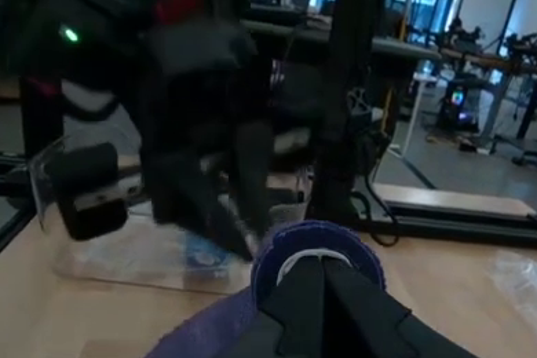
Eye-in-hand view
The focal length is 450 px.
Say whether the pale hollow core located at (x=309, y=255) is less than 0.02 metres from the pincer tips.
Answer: yes
